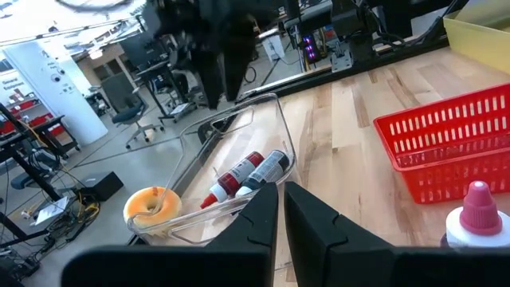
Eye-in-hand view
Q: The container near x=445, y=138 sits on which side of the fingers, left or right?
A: Right.
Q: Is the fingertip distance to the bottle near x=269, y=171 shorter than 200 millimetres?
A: No.
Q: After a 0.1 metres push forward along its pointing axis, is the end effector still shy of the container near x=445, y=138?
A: Yes.
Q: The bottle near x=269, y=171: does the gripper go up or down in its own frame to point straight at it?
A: Down.
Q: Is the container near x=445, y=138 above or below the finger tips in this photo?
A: Above.
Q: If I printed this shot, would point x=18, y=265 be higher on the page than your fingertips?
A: No.
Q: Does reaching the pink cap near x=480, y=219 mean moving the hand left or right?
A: Right.
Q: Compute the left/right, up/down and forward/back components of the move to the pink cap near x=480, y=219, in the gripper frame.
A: 103 millimetres to the right, 24 millimetres down and 13 millimetres forward.
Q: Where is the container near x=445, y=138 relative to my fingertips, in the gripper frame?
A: 215 millimetres to the right, 41 millimetres down and 196 millimetres forward.
